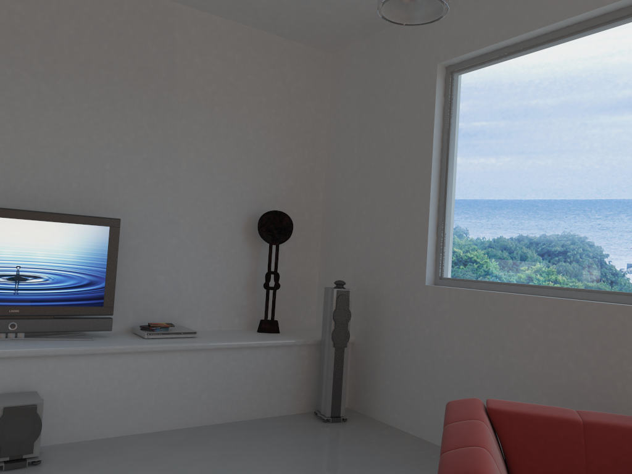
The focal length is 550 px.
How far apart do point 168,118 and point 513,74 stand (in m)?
2.82

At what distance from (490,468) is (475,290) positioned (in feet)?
7.30

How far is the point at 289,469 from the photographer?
3.50 meters

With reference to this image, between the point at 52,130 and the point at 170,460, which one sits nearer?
the point at 170,460

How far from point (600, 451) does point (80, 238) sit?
11.7ft

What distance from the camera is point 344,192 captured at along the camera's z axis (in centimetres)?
537

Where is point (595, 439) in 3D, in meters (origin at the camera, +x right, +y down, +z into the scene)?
(1.17, 0.85, 2.29)

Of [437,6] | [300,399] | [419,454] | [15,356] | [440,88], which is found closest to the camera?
[437,6]

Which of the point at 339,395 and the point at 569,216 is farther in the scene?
the point at 339,395

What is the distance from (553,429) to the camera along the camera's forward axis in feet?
7.70

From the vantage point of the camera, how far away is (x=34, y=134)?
4.14 metres

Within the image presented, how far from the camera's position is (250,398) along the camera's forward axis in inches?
177

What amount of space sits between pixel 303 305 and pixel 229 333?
0.95 m

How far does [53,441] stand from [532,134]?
3886 millimetres

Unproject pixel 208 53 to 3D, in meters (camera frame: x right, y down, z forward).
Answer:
(-0.97, -1.66, 4.93)

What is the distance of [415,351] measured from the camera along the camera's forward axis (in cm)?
442

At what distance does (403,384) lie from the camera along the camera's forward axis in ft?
14.8

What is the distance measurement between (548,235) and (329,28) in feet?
9.16

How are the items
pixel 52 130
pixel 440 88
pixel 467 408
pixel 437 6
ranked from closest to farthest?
pixel 467 408, pixel 437 6, pixel 52 130, pixel 440 88

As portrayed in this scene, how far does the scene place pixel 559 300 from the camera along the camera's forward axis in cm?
344

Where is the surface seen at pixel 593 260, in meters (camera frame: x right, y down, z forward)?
(1.73, 0.15, 3.41)

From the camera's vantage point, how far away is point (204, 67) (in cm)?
491

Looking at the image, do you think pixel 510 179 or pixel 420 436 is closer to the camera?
pixel 510 179
